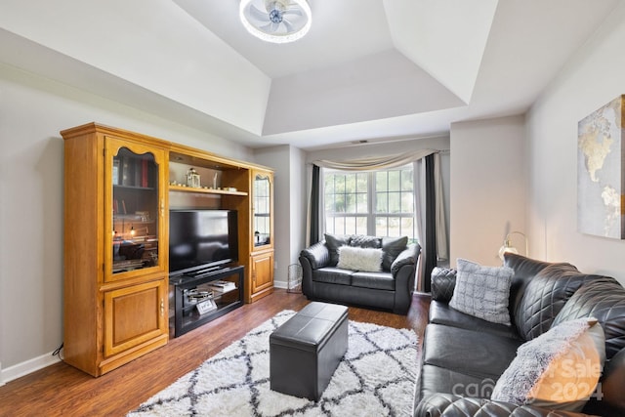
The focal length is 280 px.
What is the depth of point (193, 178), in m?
3.44
